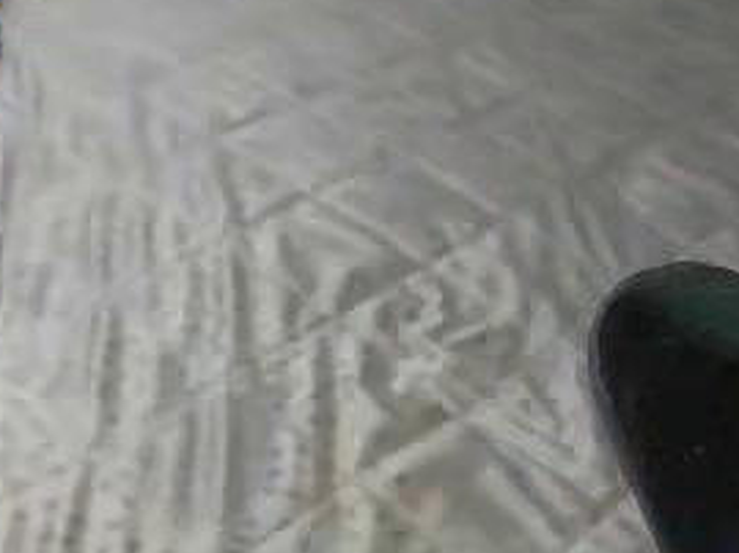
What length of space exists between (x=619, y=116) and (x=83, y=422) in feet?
1.94

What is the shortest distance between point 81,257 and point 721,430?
2.069ft

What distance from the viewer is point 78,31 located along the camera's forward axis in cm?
91.4

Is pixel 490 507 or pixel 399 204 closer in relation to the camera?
pixel 490 507

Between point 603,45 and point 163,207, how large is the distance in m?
0.55

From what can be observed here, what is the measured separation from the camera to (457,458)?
625 mm

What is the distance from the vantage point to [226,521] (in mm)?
551

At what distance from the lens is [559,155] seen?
92.1 centimetres

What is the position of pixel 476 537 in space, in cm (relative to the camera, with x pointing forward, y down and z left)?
(58.3, 13.1, -5.1)

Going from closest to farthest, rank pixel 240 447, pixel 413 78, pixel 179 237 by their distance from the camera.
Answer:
1. pixel 240 447
2. pixel 179 237
3. pixel 413 78

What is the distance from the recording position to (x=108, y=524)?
531 mm

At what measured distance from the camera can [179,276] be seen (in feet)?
2.26

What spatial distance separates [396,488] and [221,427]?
0.319 feet

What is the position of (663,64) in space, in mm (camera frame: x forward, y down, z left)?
(1113, -200, -270)

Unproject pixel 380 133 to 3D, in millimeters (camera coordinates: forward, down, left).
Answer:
(885, -111, -5)

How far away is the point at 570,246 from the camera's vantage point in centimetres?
82.0

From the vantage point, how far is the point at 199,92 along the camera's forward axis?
2.873ft

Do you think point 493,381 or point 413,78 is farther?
point 413,78

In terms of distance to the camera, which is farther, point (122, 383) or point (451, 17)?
point (451, 17)

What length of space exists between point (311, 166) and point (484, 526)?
330mm

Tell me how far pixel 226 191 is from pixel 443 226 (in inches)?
6.04

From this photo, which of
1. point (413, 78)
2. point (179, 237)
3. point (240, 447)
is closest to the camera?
point (240, 447)

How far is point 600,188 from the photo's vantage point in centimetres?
89.5
